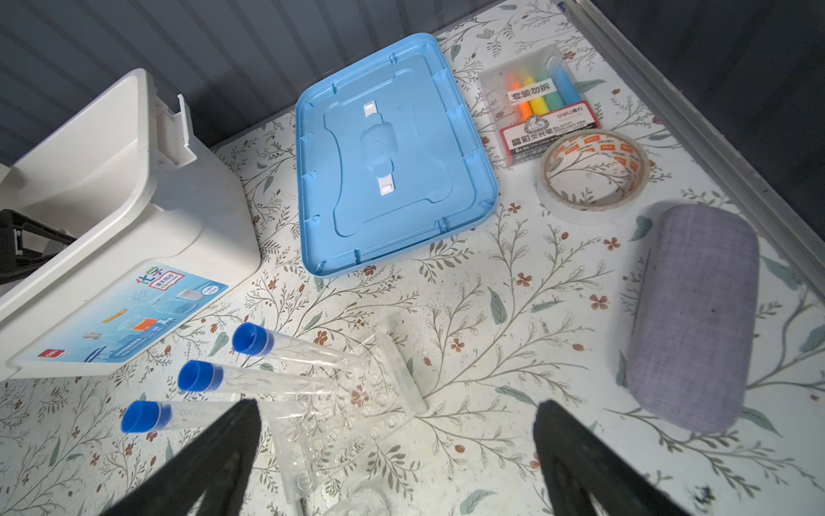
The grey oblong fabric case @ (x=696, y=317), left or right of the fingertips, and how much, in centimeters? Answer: 20.7 cm right
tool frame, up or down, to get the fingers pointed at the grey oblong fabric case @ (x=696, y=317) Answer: down
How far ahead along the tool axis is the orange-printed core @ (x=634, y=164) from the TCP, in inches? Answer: approx. 8.4 in
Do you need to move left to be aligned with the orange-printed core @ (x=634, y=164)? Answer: nope
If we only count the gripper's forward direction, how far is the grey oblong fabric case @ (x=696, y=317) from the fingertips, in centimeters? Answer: approx. 9.4 cm
